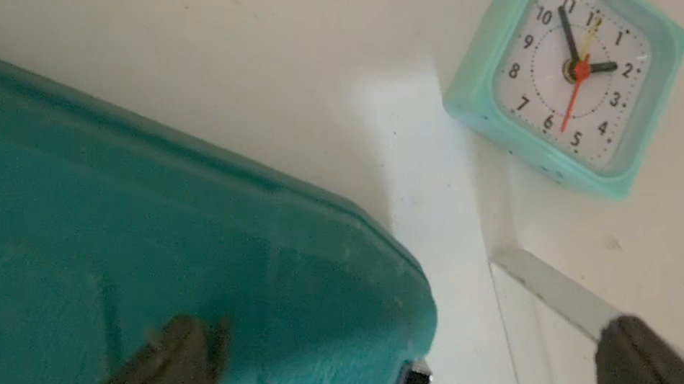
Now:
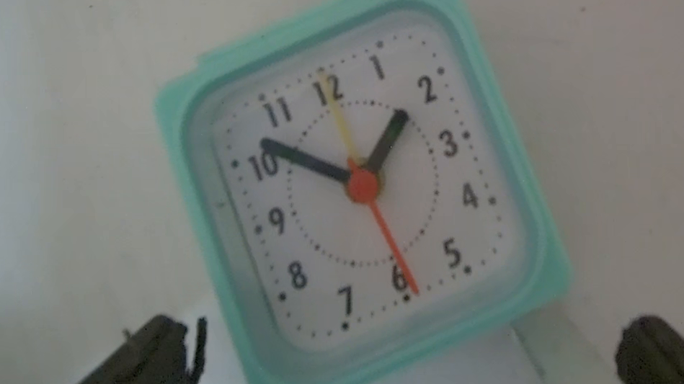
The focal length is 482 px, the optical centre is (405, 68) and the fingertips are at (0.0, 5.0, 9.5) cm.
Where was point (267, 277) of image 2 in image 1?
[508, 56]
